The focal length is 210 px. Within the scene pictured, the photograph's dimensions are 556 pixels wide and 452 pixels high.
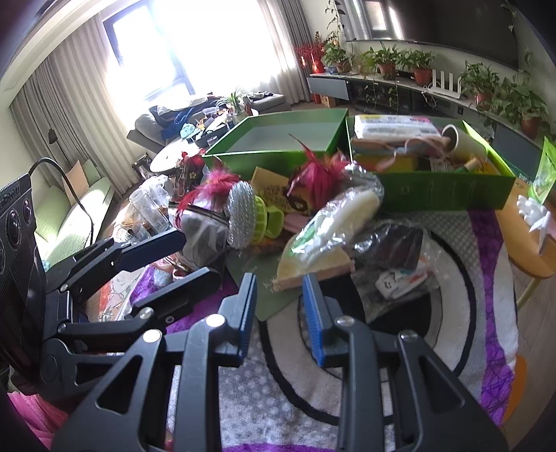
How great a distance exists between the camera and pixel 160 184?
0.762 m

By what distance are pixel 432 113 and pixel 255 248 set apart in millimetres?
1549

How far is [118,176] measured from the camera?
190.4 centimetres

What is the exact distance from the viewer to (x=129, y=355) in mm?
49

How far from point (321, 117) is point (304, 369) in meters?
0.446

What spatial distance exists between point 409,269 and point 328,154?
0.610ft

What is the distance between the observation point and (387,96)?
1.238 metres

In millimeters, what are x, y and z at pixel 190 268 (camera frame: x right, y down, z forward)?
(-115, 54, 257)

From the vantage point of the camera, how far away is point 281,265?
20.7 centimetres

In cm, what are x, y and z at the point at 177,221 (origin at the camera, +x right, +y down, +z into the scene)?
(-13.7, -0.8, 26.4)

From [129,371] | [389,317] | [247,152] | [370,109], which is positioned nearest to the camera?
[129,371]

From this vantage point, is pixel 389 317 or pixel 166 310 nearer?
pixel 166 310

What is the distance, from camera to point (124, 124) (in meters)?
1.661

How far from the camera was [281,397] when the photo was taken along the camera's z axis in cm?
14.8

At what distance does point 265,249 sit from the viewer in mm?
248

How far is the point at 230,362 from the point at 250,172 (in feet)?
1.104

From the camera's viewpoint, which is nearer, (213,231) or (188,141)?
(213,231)
